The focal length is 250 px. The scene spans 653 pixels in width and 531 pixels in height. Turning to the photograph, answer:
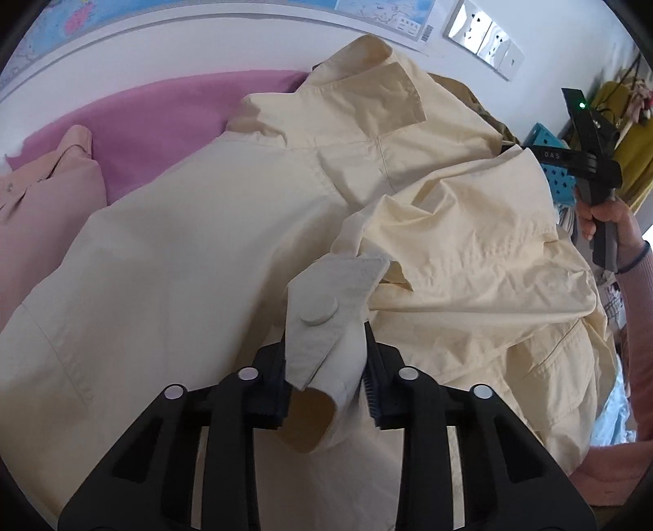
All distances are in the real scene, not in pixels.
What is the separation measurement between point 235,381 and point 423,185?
18.9 cm

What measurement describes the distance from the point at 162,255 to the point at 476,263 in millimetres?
222

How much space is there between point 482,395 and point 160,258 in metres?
0.16

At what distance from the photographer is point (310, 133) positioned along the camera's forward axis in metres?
0.19

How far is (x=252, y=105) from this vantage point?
0.600 feet

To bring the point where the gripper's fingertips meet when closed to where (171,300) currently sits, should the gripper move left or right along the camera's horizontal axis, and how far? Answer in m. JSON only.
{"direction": "left", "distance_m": 0.077}

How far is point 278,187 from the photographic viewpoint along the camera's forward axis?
168mm

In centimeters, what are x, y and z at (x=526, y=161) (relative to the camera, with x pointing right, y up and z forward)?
(23.3, 12.0, 20.7)

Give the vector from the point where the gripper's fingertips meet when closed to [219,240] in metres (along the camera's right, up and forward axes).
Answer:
(-0.059, 0.049, 0.002)

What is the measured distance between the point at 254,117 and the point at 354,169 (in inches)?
3.88

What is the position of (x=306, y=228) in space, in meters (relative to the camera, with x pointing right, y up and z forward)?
(-0.012, 0.023, 0.157)

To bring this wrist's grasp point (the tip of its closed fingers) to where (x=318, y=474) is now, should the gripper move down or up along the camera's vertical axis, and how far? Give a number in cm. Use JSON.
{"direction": "down", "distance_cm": 7.9}

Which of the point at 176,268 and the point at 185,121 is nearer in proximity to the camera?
the point at 176,268

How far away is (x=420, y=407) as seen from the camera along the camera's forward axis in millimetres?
61

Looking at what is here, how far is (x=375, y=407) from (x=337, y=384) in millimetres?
16

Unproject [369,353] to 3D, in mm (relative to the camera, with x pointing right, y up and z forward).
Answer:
(17, -34, 93)

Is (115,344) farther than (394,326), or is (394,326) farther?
(394,326)

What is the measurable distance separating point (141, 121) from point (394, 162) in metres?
0.26

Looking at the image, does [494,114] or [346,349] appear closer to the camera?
[346,349]

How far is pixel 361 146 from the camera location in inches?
7.79

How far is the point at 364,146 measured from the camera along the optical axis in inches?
7.81

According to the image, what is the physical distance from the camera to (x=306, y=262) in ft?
0.49

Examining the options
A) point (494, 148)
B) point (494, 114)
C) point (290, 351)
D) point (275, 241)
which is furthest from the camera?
point (494, 114)

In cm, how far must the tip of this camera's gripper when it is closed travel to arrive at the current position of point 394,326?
4.7

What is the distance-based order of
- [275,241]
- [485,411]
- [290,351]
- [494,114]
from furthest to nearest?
[494,114]
[275,241]
[290,351]
[485,411]

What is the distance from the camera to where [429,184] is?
18.9 cm

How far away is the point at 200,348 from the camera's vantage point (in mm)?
104
